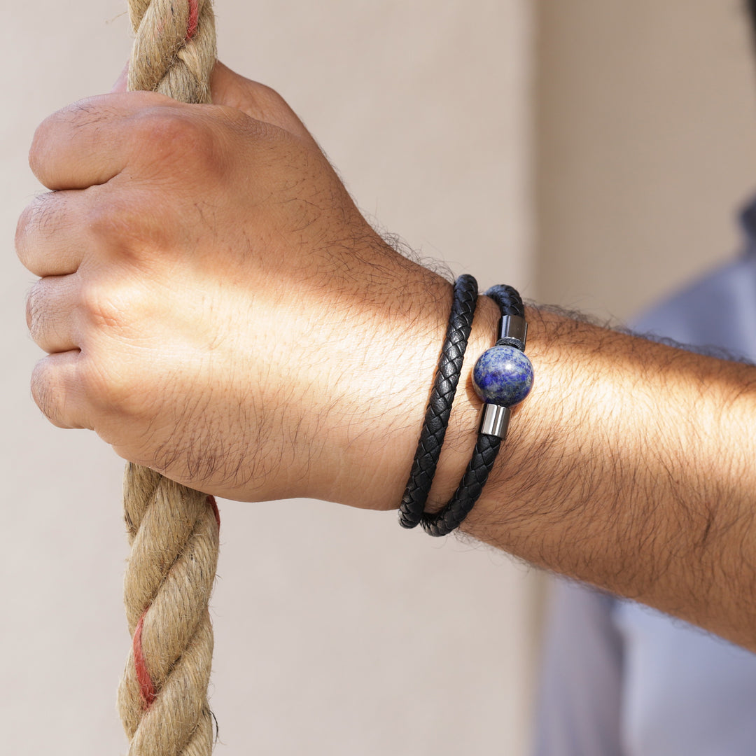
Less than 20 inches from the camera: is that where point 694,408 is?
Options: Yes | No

Yes

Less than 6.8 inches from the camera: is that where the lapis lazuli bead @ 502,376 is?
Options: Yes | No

No

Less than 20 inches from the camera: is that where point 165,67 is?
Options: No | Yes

Yes

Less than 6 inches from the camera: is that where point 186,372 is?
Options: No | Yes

No

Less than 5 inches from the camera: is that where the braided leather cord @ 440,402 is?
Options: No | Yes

No

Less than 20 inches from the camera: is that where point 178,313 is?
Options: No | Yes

Yes

